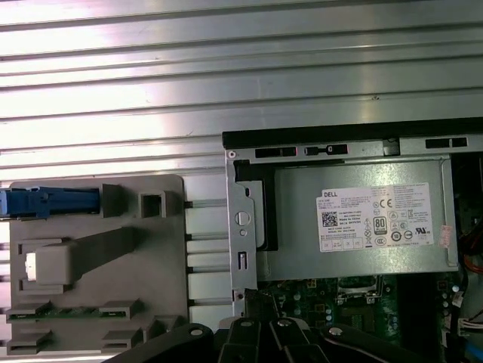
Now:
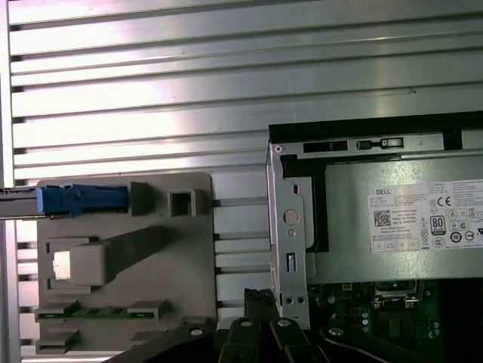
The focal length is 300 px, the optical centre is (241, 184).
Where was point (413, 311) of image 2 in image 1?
[374, 306]
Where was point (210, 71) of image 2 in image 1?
[182, 76]
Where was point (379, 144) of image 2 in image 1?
[326, 150]
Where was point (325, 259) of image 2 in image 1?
[277, 258]
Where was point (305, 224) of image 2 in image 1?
[256, 225]
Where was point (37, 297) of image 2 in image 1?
[9, 298]
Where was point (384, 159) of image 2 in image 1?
[331, 164]
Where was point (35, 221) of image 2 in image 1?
[7, 223]
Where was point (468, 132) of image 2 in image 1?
[405, 140]
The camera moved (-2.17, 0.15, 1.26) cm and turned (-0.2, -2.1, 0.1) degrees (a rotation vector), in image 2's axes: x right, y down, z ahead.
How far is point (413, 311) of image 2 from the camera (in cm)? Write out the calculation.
In image 1: (374, 306)
Lens distortion: small
With the camera's turn undone = (374, 306) rotated by (0.2, 2.1, -0.1) degrees = (387, 307)
Parallax in x = 387 - 413 = -26 px
Pixels from centre = 387 - 241 = 146 px
Depth = (focal length · move right - pixels from centre · move ahead) / parallax = (300 · (-2.17) - 146 · 1.26) / (-26) = (-651 - 183.96) / (-26) = -834.96 / (-26) = 32.1 cm
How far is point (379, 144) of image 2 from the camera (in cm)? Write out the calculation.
In image 1: (326, 150)
Lens distortion: small
With the camera's turn undone = (326, 150) rotated by (0.2, 2.1, -0.1) degrees = (338, 148)
Parallax in x = 338 - 379 = -41 px
Pixels from centre = 338 - 241 = 97 px
Depth = (focal length · move right - pixels from centre · move ahead) / parallax = (300 · (-2.17) - 97 · 1.26) / (-41) = (-651 - 122.22) / (-41) = -773.22 / (-41) = 18.9 cm
